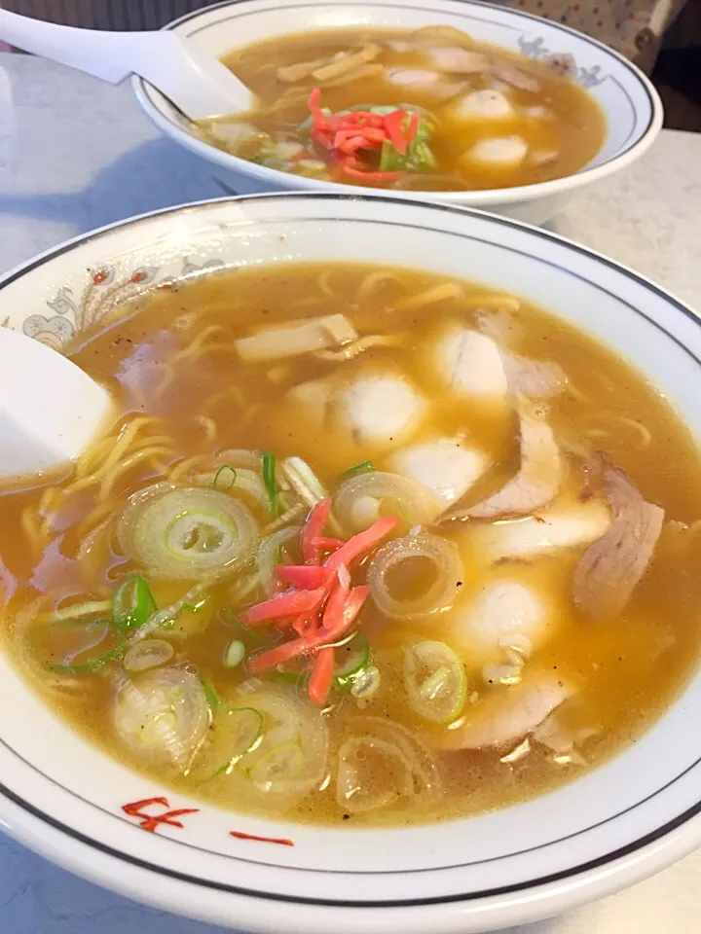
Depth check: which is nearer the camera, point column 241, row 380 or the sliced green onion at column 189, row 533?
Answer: sliced green onion at column 189, row 533
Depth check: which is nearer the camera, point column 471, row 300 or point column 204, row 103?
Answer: point column 471, row 300
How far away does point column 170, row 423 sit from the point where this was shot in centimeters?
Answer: 30.2
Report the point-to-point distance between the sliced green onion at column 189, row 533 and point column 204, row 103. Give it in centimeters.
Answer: 19.4
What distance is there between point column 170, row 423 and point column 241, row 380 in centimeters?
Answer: 2.5
